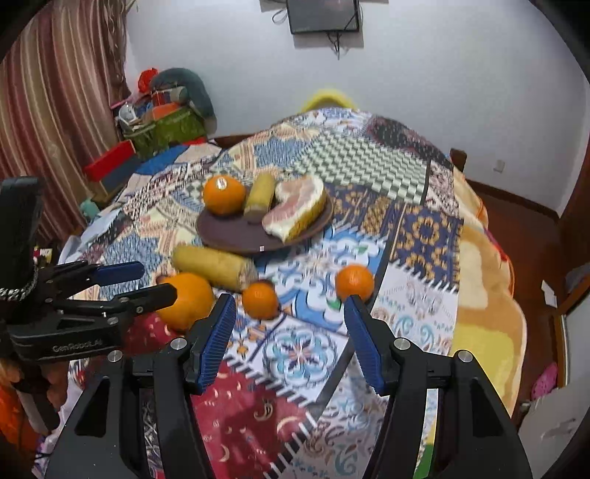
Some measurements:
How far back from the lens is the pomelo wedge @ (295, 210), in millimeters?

~273 mm

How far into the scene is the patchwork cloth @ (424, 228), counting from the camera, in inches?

~10.7 in

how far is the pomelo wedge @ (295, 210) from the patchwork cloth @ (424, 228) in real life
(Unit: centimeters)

~17.9 cm

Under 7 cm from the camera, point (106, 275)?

Nope

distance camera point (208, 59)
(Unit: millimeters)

~1159 mm

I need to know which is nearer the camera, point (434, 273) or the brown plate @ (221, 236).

Point (434, 273)

